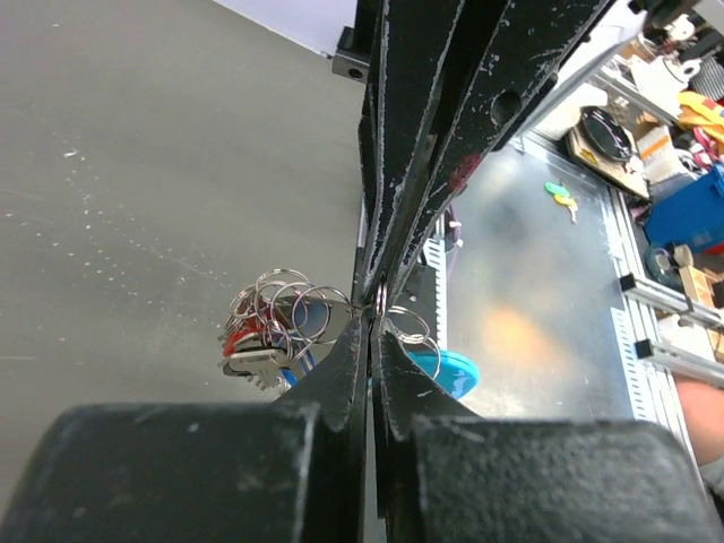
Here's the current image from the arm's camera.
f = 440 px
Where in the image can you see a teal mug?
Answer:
I'd need a view that shows the teal mug, and this one doesn't.
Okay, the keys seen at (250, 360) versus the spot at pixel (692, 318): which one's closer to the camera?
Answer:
Going with the keys seen at (250, 360).
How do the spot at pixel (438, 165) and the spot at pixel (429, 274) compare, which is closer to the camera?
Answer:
The spot at pixel (438, 165) is the nearer one.
